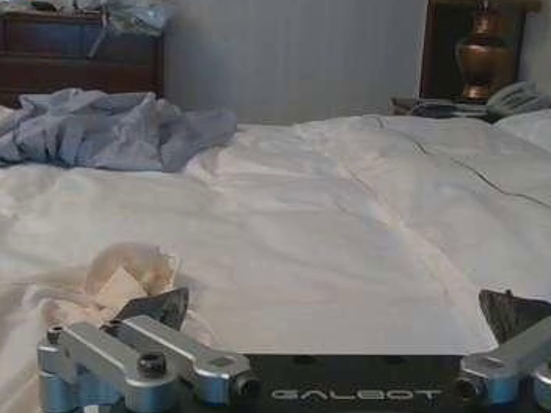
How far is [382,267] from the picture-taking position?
29.97 inches

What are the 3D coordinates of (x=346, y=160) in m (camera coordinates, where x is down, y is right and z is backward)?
(-0.099, 0.153, -1.315)

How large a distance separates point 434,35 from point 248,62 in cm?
113.4

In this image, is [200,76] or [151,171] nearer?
[151,171]

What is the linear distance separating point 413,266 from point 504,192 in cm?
25.7

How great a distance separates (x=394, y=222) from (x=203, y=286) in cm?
33.6

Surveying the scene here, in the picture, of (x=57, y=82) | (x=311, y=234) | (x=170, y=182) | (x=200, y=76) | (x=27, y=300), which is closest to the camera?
(x=27, y=300)

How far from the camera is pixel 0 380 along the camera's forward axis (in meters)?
0.485

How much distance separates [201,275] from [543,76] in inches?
85.10

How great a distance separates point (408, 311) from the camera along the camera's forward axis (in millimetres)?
653

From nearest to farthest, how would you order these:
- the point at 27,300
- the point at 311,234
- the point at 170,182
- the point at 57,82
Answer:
the point at 27,300, the point at 311,234, the point at 170,182, the point at 57,82

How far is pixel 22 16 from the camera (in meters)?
2.988

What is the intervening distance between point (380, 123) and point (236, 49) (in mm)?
2252

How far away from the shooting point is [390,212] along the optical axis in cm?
93.9

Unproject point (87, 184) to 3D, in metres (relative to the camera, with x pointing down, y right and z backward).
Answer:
(-0.038, -0.311, -1.034)

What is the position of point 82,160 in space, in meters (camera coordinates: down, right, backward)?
(-0.089, -0.369, -1.194)

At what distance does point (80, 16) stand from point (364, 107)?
177.0cm

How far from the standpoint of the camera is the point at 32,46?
3.036m

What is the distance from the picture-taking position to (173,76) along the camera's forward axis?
143.62 inches

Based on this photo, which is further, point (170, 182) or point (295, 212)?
point (170, 182)

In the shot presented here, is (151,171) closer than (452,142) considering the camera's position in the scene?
Yes

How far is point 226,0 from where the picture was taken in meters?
3.557

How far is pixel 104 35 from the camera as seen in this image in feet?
10.012
